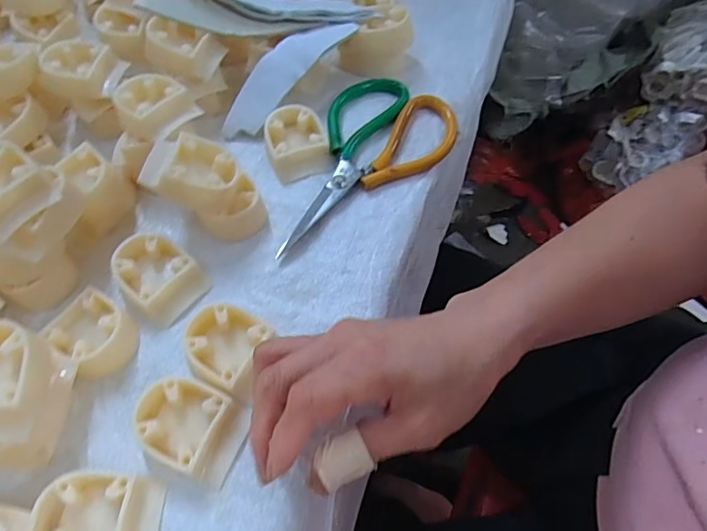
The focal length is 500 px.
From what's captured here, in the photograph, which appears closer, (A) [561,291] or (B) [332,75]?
(A) [561,291]

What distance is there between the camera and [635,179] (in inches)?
44.86

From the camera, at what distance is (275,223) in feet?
1.201

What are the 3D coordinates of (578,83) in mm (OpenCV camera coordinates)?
(490, -399, 1147)

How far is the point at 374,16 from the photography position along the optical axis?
1.421 ft

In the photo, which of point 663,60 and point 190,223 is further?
point 663,60

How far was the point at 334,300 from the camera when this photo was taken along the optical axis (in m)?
0.332

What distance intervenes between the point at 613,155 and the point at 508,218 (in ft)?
0.829

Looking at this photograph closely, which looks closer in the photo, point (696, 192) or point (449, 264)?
point (696, 192)

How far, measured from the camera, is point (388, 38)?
43.1cm

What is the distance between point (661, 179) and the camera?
31.6cm

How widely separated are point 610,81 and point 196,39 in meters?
1.051

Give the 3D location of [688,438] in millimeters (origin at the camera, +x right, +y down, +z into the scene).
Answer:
(170, 89, 272)

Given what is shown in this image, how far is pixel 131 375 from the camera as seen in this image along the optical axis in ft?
0.990

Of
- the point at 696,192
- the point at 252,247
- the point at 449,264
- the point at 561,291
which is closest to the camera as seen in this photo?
the point at 561,291

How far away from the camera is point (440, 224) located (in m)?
0.428

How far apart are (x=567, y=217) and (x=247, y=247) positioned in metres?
1.119

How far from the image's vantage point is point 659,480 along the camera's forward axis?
0.270 metres

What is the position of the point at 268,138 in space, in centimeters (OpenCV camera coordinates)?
(-6.7, -10.0, 38.9)

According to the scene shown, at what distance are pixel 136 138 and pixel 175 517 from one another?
25.7 centimetres

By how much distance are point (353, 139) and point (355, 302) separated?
0.462ft

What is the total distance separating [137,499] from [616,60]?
1.263 metres

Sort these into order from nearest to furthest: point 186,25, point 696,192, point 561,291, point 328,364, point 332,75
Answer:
1. point 328,364
2. point 561,291
3. point 696,192
4. point 186,25
5. point 332,75
